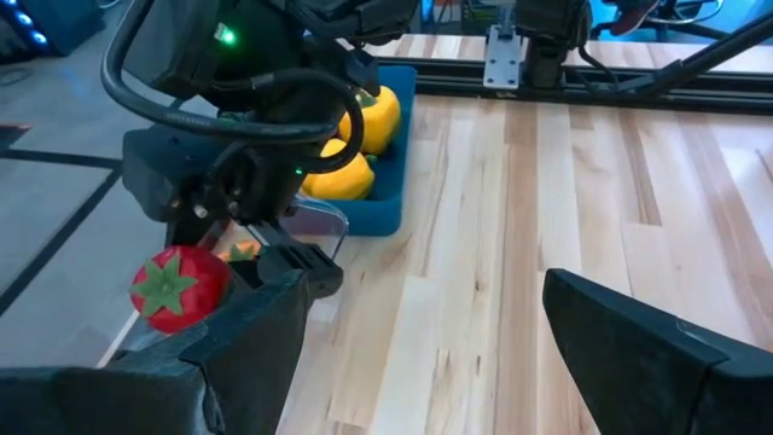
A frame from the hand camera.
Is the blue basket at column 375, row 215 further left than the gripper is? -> Yes
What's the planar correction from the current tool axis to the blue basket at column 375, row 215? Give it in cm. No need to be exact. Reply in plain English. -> The in-plane displacement from the gripper axis to the blue basket at column 375, row 215 amounts to 3 cm left and 8 cm down.
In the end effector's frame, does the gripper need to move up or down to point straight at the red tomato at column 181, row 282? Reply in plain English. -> To aim directly at the red tomato at column 181, row 282, the end effector must shift, in its own frame, down.
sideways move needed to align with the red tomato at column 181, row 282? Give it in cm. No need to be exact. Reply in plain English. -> To be in line with the red tomato at column 181, row 282, the fingertips should slide 16 cm left.
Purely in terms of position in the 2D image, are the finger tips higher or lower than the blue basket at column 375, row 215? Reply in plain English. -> The finger tips are lower in the 2D image.
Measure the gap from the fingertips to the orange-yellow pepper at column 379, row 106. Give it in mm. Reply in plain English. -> The orange-yellow pepper at column 379, row 106 lies roughly 391 mm from the fingertips.
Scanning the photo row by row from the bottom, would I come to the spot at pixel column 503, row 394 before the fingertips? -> Yes.
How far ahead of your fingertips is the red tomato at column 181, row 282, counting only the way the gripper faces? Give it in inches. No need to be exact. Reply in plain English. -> Along the gripper's pointing direction, the red tomato at column 181, row 282 lies ahead of the fingertips by 6 in.
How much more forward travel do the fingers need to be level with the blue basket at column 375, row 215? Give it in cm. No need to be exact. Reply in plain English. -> Along the tool axis, the blue basket at column 375, row 215 sits beyond the tool tip by 29 cm.
